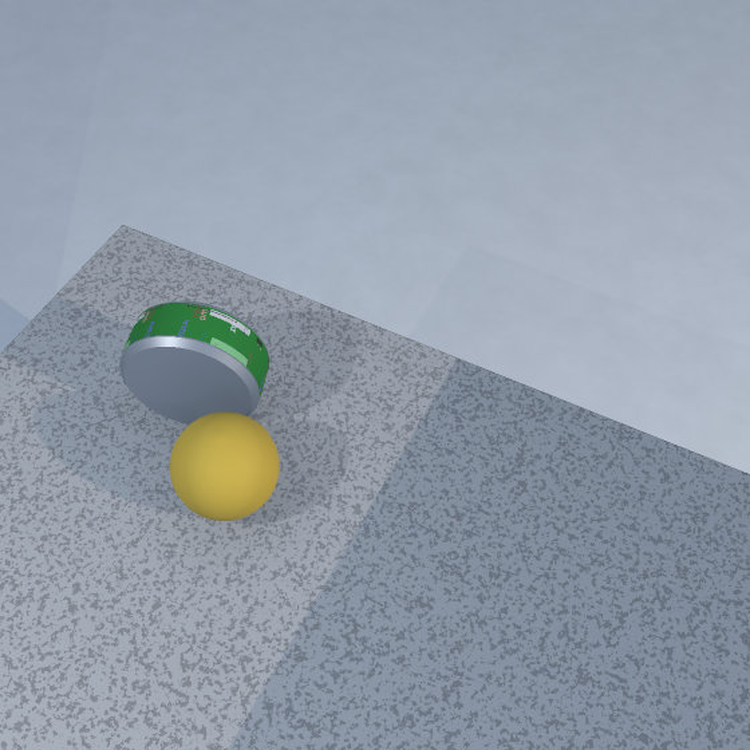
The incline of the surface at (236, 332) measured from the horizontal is 40°.
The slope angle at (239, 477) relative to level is 49°.
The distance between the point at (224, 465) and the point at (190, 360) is 0.07 m.
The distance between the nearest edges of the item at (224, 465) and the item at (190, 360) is 0.01 m.
